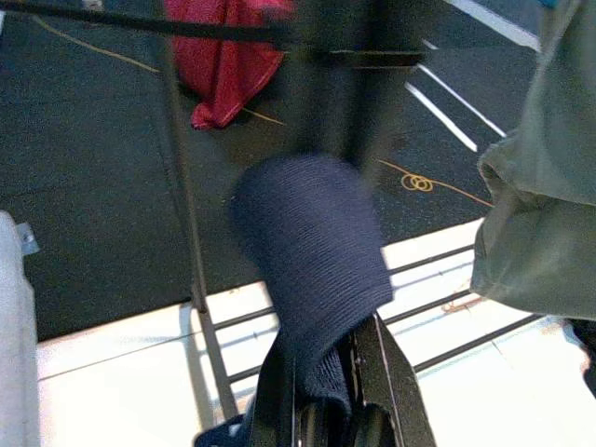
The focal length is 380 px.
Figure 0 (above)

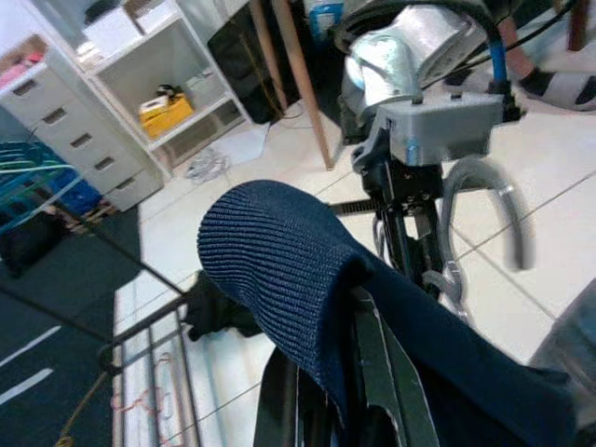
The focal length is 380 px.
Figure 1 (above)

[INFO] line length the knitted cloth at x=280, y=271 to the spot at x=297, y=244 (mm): 7
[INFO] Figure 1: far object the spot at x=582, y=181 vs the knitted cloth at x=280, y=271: spot at x=582, y=181
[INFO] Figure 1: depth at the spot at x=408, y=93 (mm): 265
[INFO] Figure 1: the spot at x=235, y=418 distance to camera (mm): 1006
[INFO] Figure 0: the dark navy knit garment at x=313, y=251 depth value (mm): 75
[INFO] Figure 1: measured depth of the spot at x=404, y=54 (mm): 276
